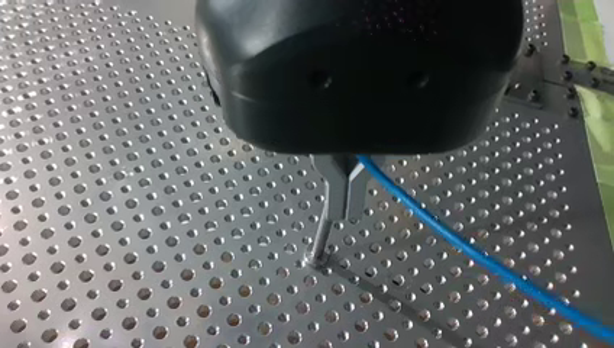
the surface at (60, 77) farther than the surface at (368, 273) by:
0.07 meters
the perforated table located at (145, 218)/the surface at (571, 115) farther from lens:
the surface at (571, 115)
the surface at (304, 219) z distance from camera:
0.33 meters
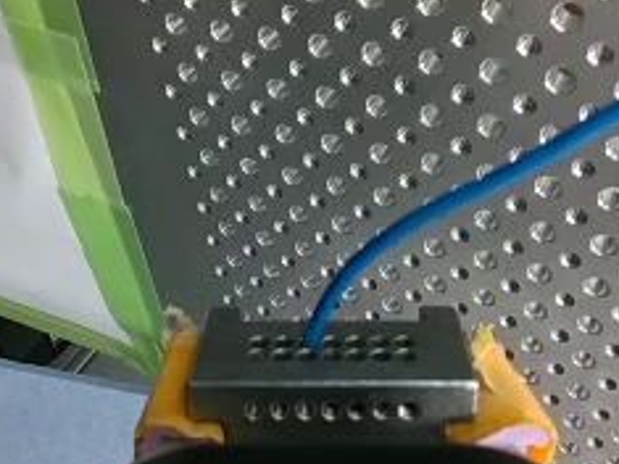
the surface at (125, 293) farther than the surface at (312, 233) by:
0.11 meters
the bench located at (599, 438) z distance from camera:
0.33 meters
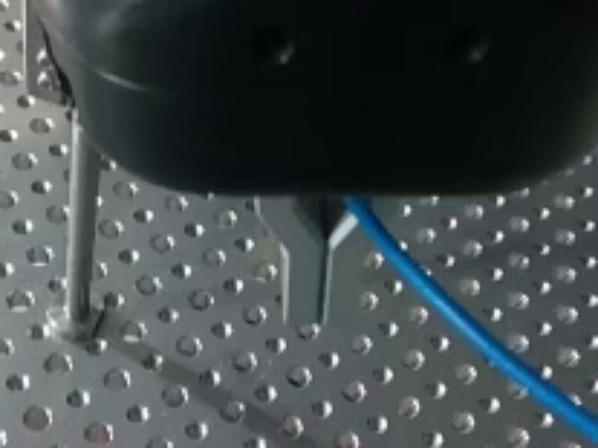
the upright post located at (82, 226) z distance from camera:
0.26 meters
